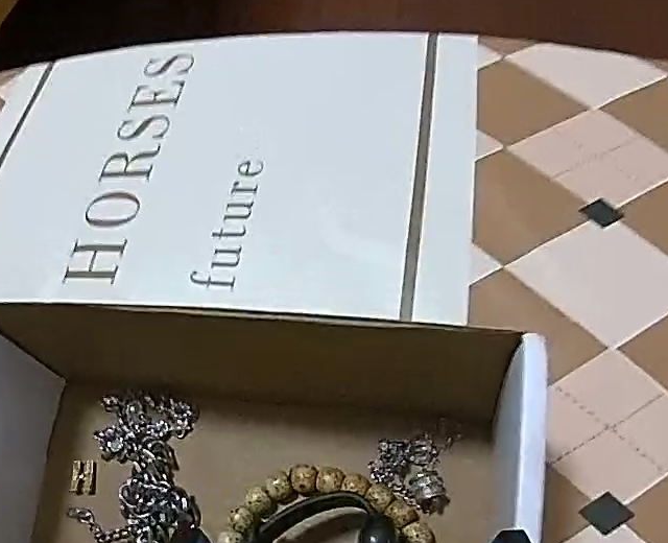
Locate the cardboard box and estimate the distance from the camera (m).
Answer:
(521, 506), 0.131 m

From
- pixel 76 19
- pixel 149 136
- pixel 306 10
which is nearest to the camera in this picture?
pixel 149 136

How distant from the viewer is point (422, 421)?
0.214 m

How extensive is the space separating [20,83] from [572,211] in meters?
0.325

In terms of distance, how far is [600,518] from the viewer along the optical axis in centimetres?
19.0

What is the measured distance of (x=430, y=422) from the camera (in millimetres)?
214

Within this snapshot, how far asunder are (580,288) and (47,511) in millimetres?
223

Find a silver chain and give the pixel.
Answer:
(145, 486)

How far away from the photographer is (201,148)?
298 mm

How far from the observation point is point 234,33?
3.455ft

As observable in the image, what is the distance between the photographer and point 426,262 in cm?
24.9

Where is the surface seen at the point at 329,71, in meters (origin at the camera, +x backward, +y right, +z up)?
(-0.311, -0.003, 0.100)

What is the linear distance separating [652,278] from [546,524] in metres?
0.106

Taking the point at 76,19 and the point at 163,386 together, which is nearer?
the point at 163,386

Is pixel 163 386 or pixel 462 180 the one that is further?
pixel 462 180

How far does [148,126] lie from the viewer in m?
0.313

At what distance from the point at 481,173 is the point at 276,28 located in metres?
0.876

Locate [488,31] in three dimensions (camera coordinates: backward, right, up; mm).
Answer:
(-970, 243, 393)

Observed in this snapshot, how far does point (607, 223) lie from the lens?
246mm
